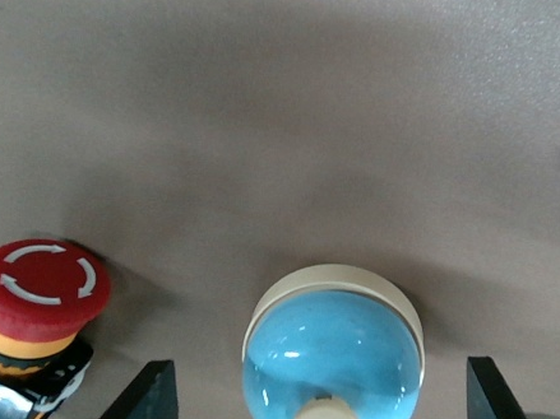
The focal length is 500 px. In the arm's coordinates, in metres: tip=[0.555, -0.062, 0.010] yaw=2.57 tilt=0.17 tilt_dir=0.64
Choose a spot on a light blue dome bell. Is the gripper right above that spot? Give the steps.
Light blue dome bell: pixel (332, 345)
Spot straight below the gripper: (321, 367)
Error right in the picture ~ 0.005 m
Error up in the picture ~ 0.018 m
Picture right, in the arm's axes = (cos(yaw), sin(yaw)) = (cos(2.57), sin(2.57)) = (-0.841, 0.541)
Picture up, in the arm's axes = (-sin(yaw), cos(yaw)) = (-0.541, -0.841)
Move = error right * picture right + error up * picture up = 0.005 * (-0.841, 0.541) + 0.018 * (-0.541, -0.841) = (-0.014, -0.012) m
New position = tip + move = (0.555, -0.062) + (-0.014, -0.012) = (0.541, -0.074) m
Length of the move = sqrt((-0.014)**2 + (-0.012)**2) = 0.018 m
Lined up (within 0.02 m)? 0.018 < 0.02, so yes
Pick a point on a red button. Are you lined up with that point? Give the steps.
Red button: pixel (40, 288)
Spot straight below the gripper: (321, 367)
Error right in the picture ~ -0.086 m
Error up in the picture ~ 0.032 m
Picture right, in the arm's axes = (cos(yaw), sin(yaw)) = (cos(2.57), sin(2.57)) = (-0.841, 0.541)
Picture up, in the arm's axes = (-sin(yaw), cos(yaw)) = (-0.541, -0.841)
Move = error right * picture right + error up * picture up = -0.086 * (-0.841, 0.541) + 0.032 * (-0.541, -0.841) = (0.055, -0.073) m
New position = tip + move = (0.555, -0.062) + (0.055, -0.073) = (0.610, -0.135) m
Length of the move = sqrt(0.055**2 + (-0.073)**2) = 0.091 m
Lined up (within 0.02 m)? 0.091 >= 0.02, so no
